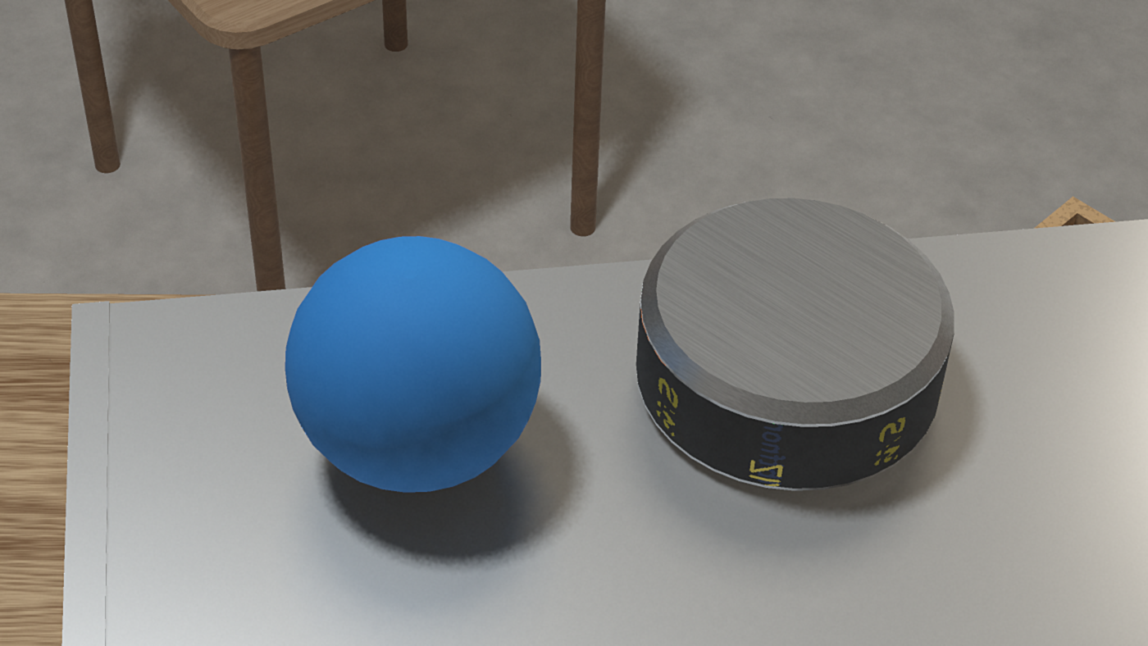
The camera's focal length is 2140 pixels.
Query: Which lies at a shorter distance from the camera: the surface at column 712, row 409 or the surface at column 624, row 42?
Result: The surface at column 712, row 409
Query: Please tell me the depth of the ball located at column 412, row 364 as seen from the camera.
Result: 20.7 in
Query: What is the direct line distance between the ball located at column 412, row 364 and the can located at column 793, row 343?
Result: 4.1 in
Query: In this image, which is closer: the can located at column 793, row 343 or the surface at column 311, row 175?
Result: The can located at column 793, row 343
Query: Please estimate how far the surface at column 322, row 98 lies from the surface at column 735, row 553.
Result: 77.7 in
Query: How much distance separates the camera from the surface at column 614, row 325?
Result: 24.3 in
